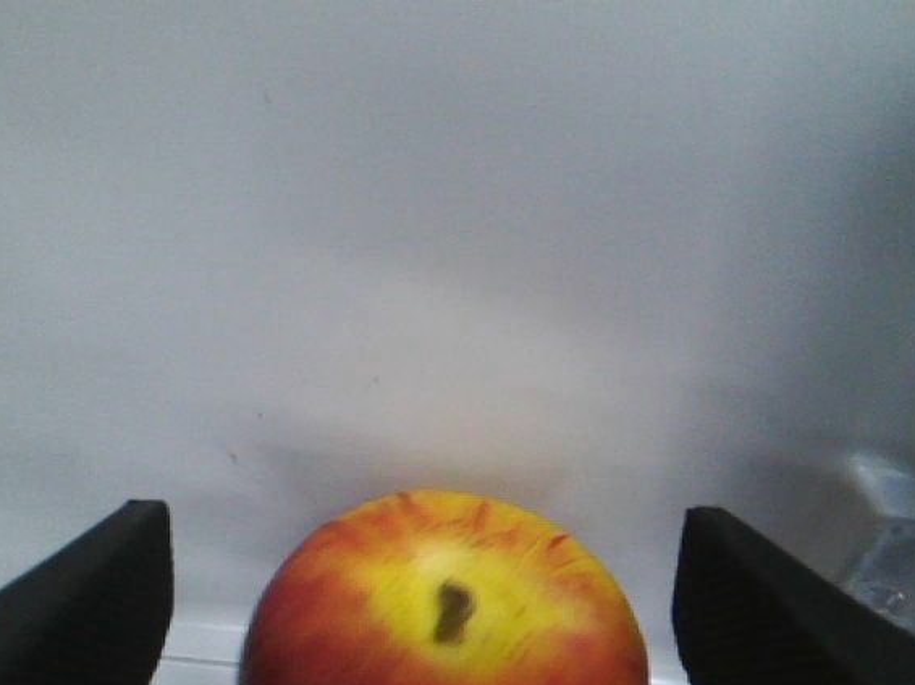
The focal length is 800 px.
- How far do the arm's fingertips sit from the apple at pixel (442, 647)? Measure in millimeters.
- Close to 15 mm.
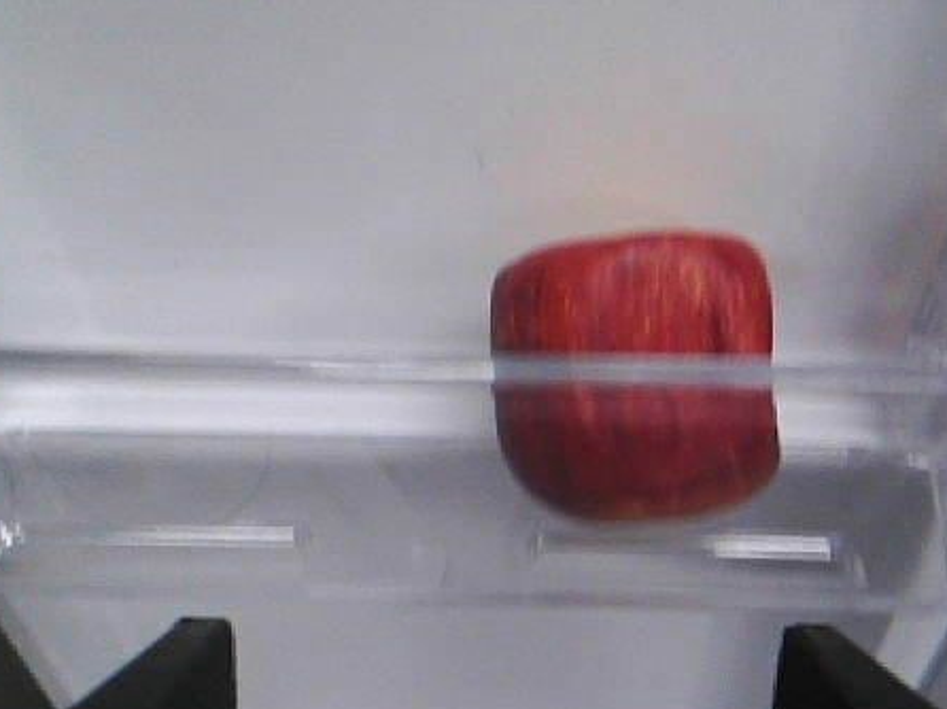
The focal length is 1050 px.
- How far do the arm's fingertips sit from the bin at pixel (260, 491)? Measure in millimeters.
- Close to 189 mm.
